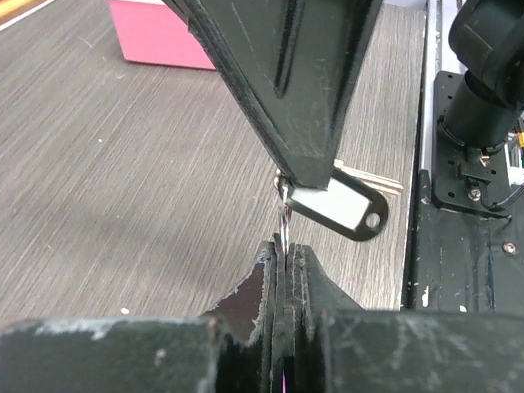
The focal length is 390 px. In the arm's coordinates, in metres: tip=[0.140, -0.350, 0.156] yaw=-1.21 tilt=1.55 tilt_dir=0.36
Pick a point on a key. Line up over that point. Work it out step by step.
Key: pixel (388, 186)
Where the gripper would land: (278, 365)
Gap right in the picture ≈ 0.040 m
Gap up in the picture ≈ 0.028 m
Picture right, in the arm's axes = (cos(yaw), sin(yaw)) = (cos(-1.21), sin(-1.21)) = (0.353, -0.936)
Picture up, in the arm's axes = (-sin(yaw), cos(yaw)) = (0.936, 0.353)
Move = gap right × picture right + gap up × picture up = 0.040 × (0.353, -0.936) + 0.028 × (0.936, 0.353) = (0.040, -0.028) m
Target = tip + move = (0.140, -0.350) + (0.040, -0.028) = (0.180, -0.378) m
Distance to move = √(0.040² + (-0.028)²) = 0.049 m
Lined up to begin with (within 0.02 m)? 0.049 ≥ 0.02, so no
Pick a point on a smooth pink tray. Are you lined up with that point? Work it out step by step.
Smooth pink tray: pixel (154, 36)
Where the gripper would land: (278, 365)
Gap right in the picture ≈ -0.134 m
Gap up in the picture ≈ 0.309 m
Picture right, in the arm's axes = (cos(yaw), sin(yaw)) = (cos(-1.21), sin(-1.21)) = (0.353, -0.936)
Picture up, in the arm's axes = (-sin(yaw), cos(yaw)) = (0.936, 0.353)
Move = gap right × picture right + gap up × picture up = -0.134 × (0.353, -0.936) + 0.309 × (0.936, 0.353) = (0.242, 0.235) m
Target = tip + move = (0.140, -0.350) + (0.242, 0.235) = (0.382, -0.115) m
Distance to move = √(0.242² + 0.235²) = 0.337 m
Lined up (within 0.02 m)? 0.337 ≥ 0.02, so no
